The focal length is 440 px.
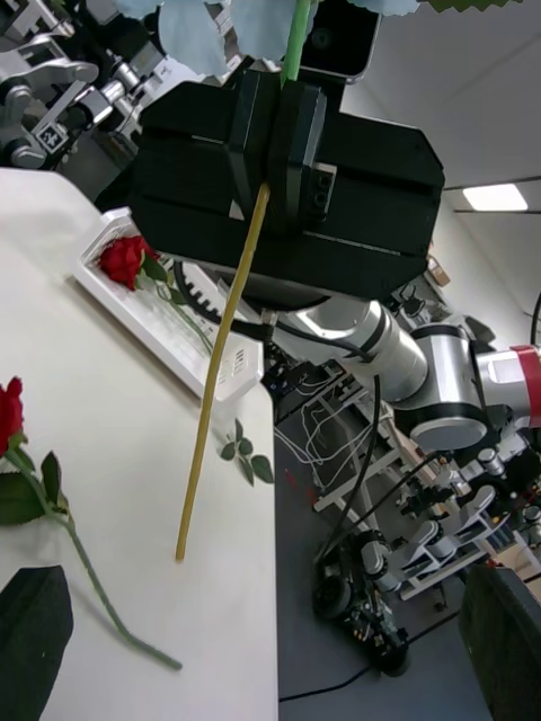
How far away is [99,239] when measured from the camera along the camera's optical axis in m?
0.706

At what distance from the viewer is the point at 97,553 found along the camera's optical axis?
40.7cm

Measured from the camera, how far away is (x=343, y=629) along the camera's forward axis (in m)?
2.215

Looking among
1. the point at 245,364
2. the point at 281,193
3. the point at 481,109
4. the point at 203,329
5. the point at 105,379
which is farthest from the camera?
the point at 481,109

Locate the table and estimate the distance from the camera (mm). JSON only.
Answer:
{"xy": [135, 451], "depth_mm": 552}

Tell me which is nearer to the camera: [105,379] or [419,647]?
[105,379]

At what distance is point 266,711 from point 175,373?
473 mm

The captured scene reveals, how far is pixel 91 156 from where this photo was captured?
160.71 inches

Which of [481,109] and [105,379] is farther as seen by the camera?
[481,109]

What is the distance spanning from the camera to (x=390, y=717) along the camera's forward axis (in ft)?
6.843

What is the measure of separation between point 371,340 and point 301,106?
0.303 meters

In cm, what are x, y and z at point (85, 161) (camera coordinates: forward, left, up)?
(381.8, 159.2, 173.8)

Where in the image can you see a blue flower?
[232,293]

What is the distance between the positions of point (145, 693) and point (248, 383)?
0.494m

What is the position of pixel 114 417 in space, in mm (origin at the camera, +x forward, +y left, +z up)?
(562, 196, -72)

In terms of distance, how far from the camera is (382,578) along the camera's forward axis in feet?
7.761

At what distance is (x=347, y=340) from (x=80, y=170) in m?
3.885

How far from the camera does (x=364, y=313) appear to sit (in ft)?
1.255

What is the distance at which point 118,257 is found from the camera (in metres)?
0.769
